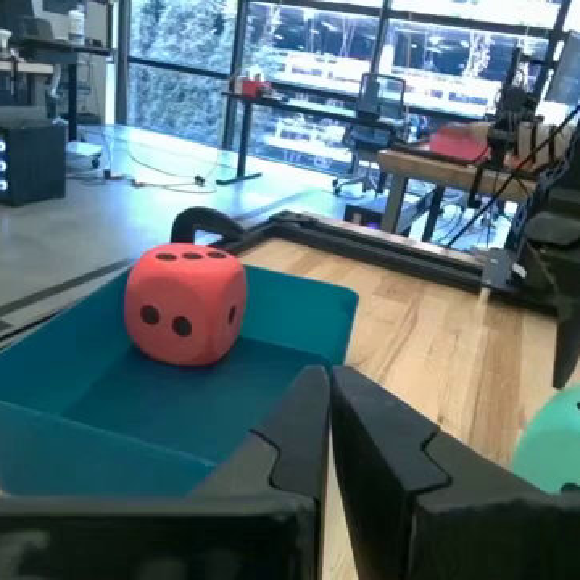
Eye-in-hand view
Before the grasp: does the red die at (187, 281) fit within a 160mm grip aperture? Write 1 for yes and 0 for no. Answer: 1
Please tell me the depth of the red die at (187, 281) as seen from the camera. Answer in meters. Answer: 0.392m
